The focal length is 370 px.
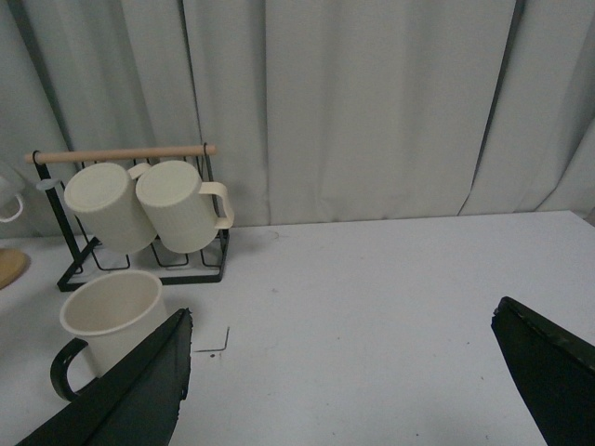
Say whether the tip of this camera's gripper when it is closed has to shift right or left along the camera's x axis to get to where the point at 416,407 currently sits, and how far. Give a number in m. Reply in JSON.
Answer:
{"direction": "right", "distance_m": 0.106}

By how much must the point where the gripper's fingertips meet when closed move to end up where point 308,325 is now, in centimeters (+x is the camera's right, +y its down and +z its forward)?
(0.4, 9.6, 34.4)

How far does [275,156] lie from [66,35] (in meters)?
0.301

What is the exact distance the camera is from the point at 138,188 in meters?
0.429

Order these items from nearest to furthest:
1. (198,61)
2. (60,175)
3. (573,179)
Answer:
(198,61), (60,175), (573,179)

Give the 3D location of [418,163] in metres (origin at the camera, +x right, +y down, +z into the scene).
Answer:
(0.189, -0.101, 0.577)

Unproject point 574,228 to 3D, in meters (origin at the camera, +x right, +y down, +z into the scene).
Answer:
(0.463, 0.001, 0.615)

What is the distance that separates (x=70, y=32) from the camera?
1.461 feet

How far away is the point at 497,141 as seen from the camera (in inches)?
22.00

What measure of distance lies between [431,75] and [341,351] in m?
0.378

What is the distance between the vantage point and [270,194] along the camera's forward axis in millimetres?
599

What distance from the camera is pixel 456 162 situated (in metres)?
0.579

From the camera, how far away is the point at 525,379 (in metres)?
0.087

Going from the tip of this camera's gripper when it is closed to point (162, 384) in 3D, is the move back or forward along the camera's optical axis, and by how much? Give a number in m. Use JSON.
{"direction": "back", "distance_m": 0.020}

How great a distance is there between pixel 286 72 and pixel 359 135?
138 mm

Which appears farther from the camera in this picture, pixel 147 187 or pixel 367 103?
pixel 367 103

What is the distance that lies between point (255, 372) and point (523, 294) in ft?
1.184

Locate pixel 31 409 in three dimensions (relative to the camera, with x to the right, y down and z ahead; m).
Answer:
(-0.261, 0.178, 0.359)

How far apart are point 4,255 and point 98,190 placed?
0.918 ft

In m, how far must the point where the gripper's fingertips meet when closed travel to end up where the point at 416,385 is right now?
0.323

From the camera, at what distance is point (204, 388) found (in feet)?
1.226

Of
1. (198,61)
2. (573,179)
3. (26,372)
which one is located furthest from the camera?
(573,179)

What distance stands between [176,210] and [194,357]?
0.166 metres

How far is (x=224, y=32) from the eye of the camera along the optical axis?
452 mm

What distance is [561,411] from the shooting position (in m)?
0.077

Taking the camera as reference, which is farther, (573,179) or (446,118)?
(573,179)

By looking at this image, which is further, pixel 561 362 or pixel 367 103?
pixel 367 103
